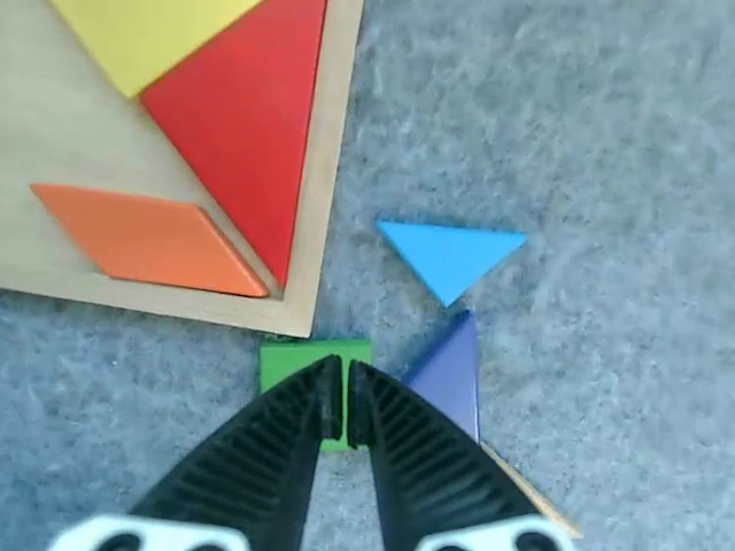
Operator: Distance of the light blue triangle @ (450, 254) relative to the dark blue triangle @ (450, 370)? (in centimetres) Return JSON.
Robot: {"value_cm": 3.7}
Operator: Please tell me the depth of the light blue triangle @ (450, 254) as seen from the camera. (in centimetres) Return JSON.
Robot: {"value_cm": 16.0}
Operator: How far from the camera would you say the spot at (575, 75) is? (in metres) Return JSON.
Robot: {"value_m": 0.162}
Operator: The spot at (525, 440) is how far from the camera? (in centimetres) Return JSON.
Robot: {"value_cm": 17.9}
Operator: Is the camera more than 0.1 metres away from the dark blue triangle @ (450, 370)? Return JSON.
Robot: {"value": true}
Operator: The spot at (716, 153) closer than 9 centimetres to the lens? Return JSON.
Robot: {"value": false}
